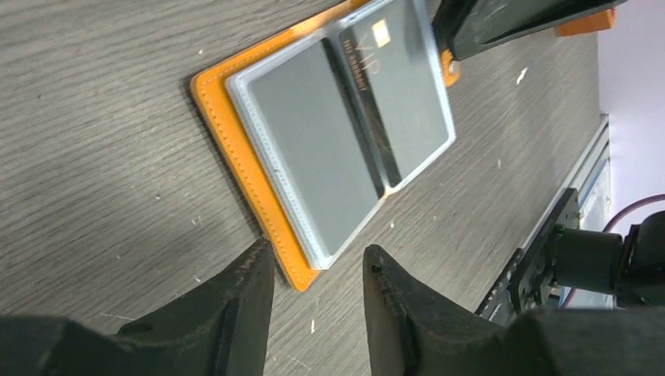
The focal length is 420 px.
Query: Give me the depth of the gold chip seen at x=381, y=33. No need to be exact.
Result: 21 cm
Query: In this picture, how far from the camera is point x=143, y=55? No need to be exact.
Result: 14 cm
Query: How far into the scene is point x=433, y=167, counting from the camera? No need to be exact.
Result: 28 cm
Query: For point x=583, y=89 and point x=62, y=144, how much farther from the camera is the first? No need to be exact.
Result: 42 cm
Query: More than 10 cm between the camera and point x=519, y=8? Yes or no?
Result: yes
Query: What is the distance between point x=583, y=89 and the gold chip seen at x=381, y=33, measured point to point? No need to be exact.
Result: 44 cm
